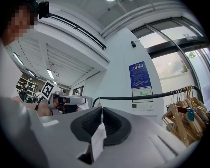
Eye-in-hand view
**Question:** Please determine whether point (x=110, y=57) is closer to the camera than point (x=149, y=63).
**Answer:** nope

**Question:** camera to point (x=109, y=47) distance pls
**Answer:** 70.1 inches.

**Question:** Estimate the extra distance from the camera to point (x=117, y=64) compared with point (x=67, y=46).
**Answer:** Roughly 17.6 inches.

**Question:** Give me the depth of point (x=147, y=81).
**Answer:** It's roughly 23.6 inches from the lens.

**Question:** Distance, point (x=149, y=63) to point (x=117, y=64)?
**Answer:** Around 27.0 inches.

